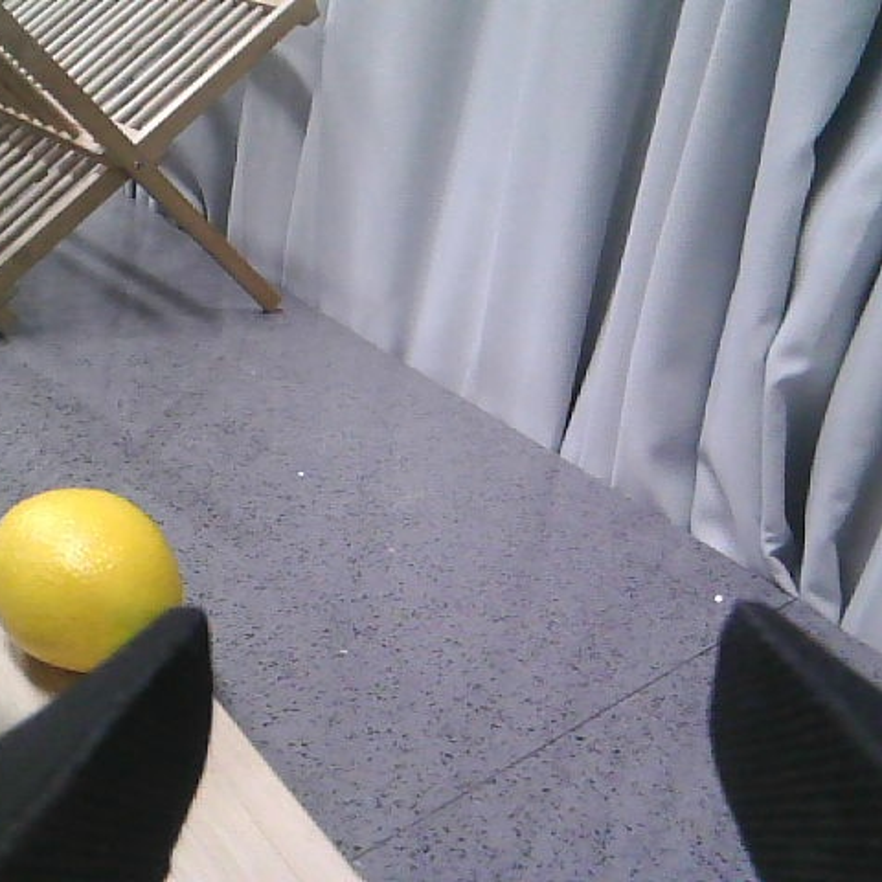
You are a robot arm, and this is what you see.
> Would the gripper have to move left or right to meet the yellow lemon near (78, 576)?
left
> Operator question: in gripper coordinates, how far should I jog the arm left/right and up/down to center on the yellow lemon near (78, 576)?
5.6 inches to the left / 3.8 inches down
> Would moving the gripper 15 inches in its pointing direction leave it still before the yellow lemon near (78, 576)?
no
